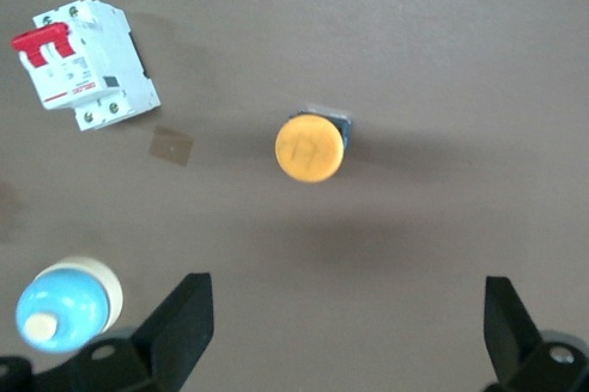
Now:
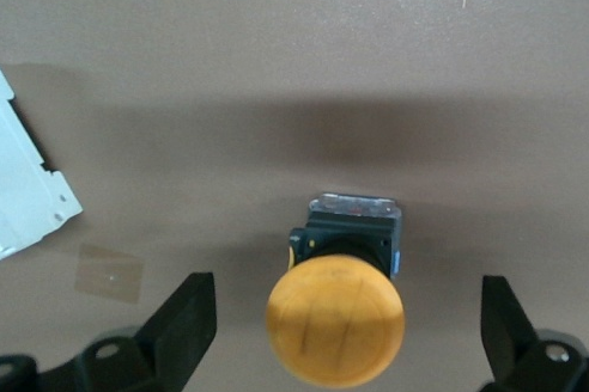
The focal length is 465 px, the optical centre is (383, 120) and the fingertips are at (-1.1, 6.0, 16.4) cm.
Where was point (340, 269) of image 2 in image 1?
[314, 121]
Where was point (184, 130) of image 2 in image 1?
[229, 63]
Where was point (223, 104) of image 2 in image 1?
[254, 50]
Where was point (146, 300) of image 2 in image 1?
[192, 166]
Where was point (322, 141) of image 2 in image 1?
[311, 78]
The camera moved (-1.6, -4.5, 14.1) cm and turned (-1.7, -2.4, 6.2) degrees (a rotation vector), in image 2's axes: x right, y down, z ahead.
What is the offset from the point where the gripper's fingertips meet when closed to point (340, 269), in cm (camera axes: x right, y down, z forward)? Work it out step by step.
In image 1: (314, 121)
Lens distortion: small
Corrected for the turn = (314, 121) rotated by (1.7, 2.4, -6.2) degrees = (334, 114)
Shift in y = 114 - 269 = -155 px
Pixels from centre = 114 - 120 = -6 px
Depth = (focal length × move down - pixels from centre × move ahead) / shift = (465 × (-4.5) - (-6) × 14.1) / (-155) = (-2092.5 - (-84.6)) / (-155) = -2007.9 / (-155) = 13.0 cm
Right of the camera = (x - centre x) × depth / focal length = (340 - 383) × 13.0 / 465 = -1.2 cm
Down from the camera = (y - centre y) × depth / focal length = (269 - 120) × 13.0 / 465 = 4.2 cm
Offset = (right, down, depth) - fingertips = (-1.2, 4.2, 13.0) - (-1.1, 6.0, 16.4) = (-0.1, -1.8, -3.4) cm
If I closed now, would that point be between the fingertips? no
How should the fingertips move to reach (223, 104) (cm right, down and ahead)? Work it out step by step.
In image 1: (254, 50)
Lens distortion: small
Corrected for the turn = (254, 50) rotated by (1.7, 2.4, -6.2) degrees = (267, 50)
Shift in y = 50 - 104 = -54 px
Pixels from centre = 50 - 120 = -70 px
Depth = (focal length × move down - pixels from centre × move ahead) / shift = (465 × (-4.5) - (-70) × 14.1) / (-54) = (-2092.5 - (-987)) / (-54) = -1105.5 / (-54) = 20.5 cm
Right of the camera = (x - centre x) × depth / focal length = (223 - 383) × 20.5 / 465 = -7.1 cm
Down from the camera = (y - centre y) × depth / focal length = (104 - 120) × 20.5 / 465 = -0.7 cm
Offset = (right, down, depth) - fingertips = (-7.1, -0.7, 20.5) - (-1.1, 6.0, 16.4) = (-6.0, -6.7, 4.1) cm
If I closed now, would that point be between the fingertips? no
